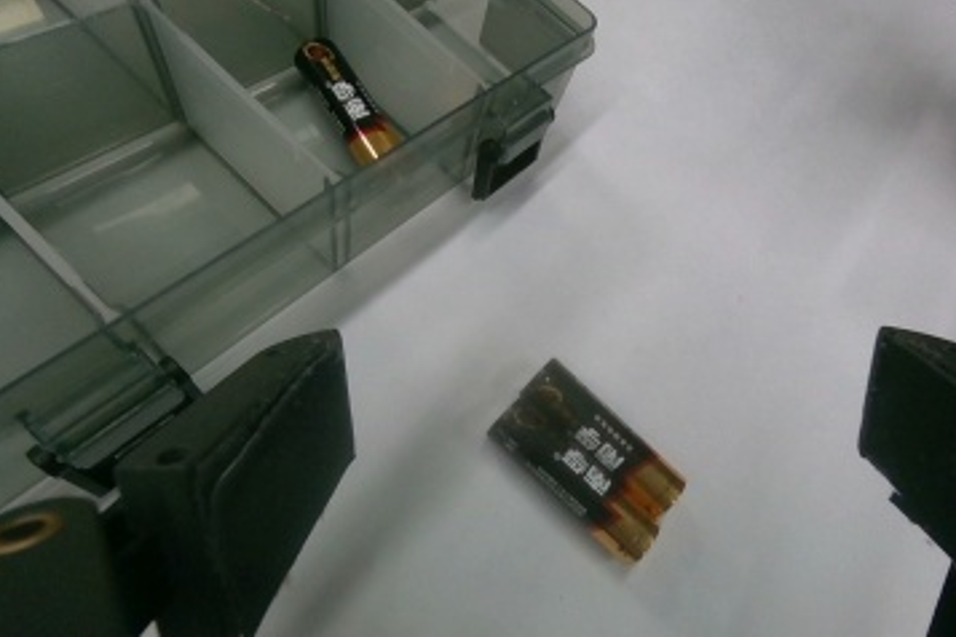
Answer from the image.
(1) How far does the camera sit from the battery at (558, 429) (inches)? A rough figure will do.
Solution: Roughly 6 inches.
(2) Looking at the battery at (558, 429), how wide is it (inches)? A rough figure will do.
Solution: It's about 1 inch across.
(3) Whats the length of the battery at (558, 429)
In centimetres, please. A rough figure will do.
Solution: I'd say 5 centimetres.
